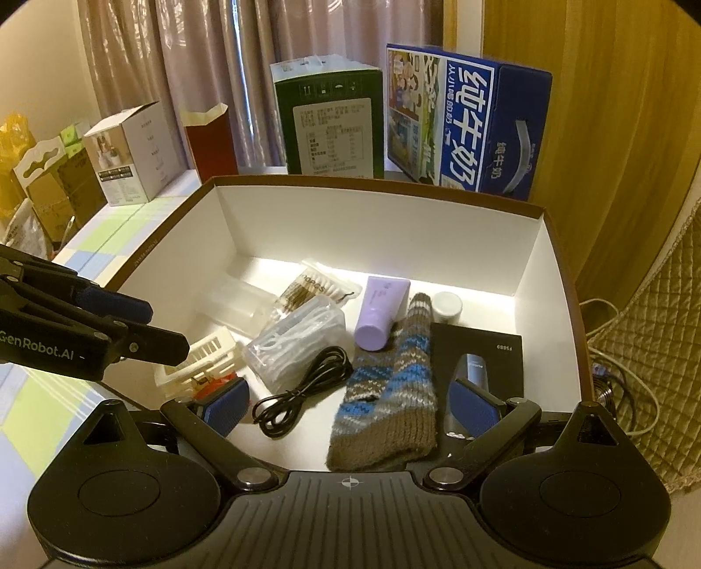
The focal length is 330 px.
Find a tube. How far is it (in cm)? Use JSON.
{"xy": [385, 293], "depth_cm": 31.0}
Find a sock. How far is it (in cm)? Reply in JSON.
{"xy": [385, 417], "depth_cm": 19.3}
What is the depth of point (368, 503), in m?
0.05
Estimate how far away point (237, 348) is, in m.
0.28
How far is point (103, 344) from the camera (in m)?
0.11
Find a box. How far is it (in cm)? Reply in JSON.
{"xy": [329, 97], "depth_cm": 32.2}
